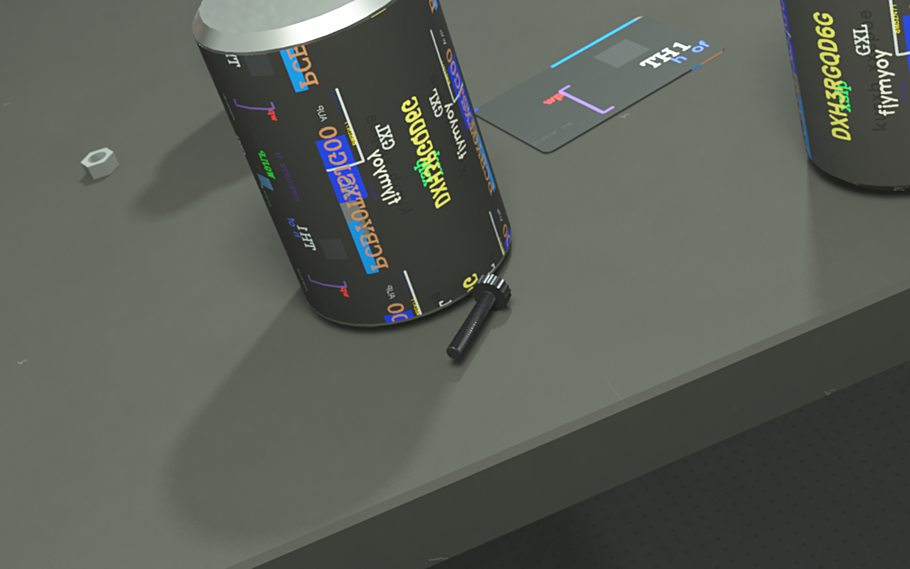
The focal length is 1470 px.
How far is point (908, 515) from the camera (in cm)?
158.8
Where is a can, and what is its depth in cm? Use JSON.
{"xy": [360, 150], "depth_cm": 43.6}
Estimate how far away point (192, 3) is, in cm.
75.8
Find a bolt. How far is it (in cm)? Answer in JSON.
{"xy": [486, 300], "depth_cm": 46.3}
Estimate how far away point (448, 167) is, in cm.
45.4
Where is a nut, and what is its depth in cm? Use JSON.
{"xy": [99, 163], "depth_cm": 62.3}
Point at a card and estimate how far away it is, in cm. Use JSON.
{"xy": [596, 83], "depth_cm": 56.9}
